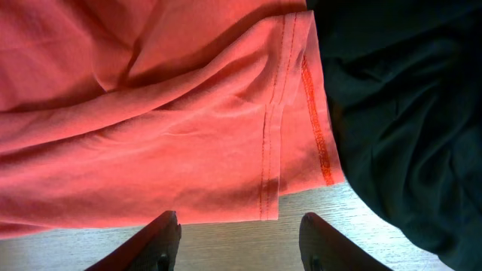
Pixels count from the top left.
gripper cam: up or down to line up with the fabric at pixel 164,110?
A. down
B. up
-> B
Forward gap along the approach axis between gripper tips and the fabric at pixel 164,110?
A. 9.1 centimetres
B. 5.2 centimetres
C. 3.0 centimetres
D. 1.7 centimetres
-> A
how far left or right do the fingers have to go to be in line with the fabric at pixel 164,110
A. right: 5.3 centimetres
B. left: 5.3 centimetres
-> B
